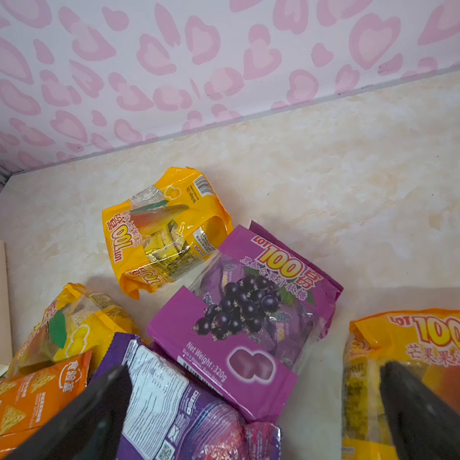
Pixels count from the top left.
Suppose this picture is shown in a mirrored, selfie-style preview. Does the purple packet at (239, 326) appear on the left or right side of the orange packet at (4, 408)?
left
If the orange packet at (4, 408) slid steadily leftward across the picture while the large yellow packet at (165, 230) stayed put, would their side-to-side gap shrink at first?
no
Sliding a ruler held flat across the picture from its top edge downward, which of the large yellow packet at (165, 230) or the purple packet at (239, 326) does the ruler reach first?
the large yellow packet
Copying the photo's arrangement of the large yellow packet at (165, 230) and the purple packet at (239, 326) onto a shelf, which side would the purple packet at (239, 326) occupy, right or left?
right
